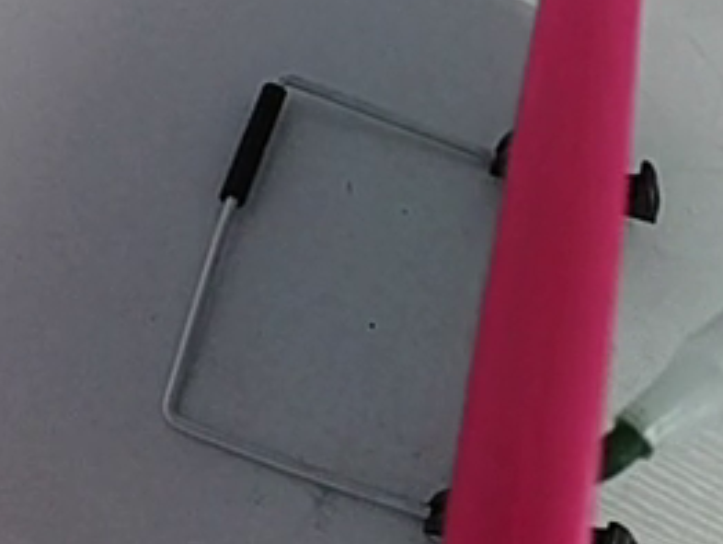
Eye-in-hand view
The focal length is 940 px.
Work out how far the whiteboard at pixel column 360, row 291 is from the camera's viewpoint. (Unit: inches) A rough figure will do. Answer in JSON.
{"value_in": 14}
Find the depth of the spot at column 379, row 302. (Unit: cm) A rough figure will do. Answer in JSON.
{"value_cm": 36}
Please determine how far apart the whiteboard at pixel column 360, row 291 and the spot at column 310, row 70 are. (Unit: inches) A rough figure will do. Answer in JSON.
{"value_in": 4}
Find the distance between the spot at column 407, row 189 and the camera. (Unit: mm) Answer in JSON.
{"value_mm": 381}
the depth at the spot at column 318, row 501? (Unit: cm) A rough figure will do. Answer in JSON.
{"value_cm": 32}
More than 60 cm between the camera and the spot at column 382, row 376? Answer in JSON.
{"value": false}
